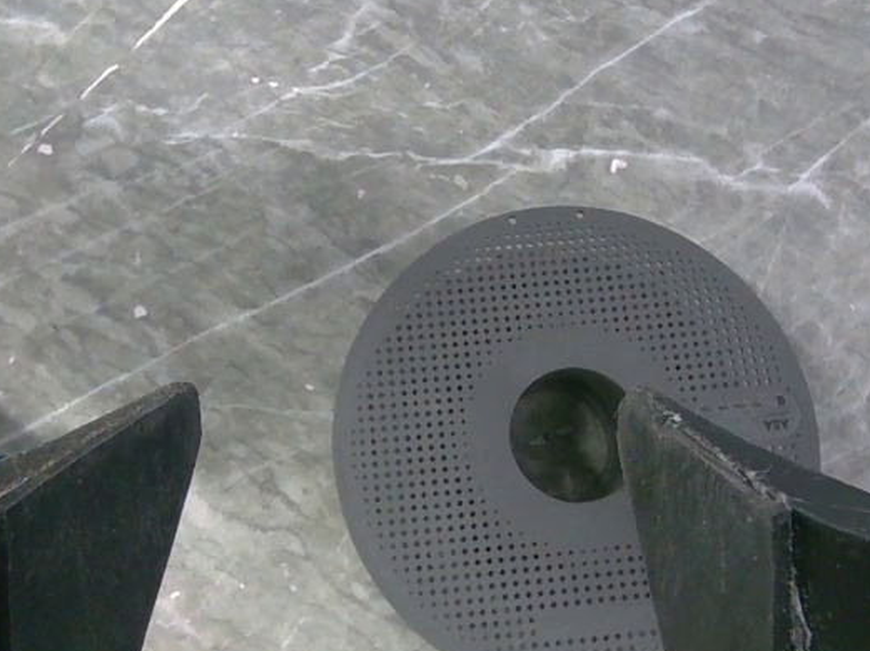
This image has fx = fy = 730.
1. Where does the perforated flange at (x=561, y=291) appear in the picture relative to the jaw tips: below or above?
Above.
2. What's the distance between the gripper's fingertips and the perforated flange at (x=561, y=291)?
Approximately 0.176 meters.
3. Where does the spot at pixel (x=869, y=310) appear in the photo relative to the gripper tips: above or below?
Above.
